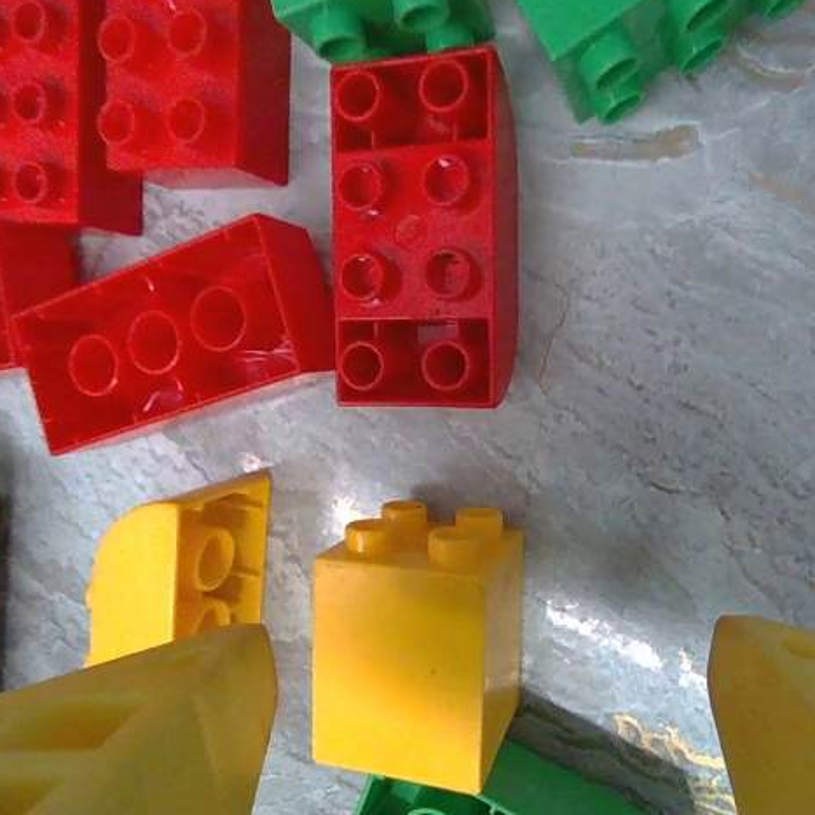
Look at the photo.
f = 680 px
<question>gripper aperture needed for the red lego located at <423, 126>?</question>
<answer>About 3.4 cm.</answer>
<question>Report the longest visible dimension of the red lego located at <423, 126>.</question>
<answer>About 6.2 cm.</answer>
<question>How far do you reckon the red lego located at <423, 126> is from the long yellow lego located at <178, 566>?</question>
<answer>About 9.4 cm.</answer>
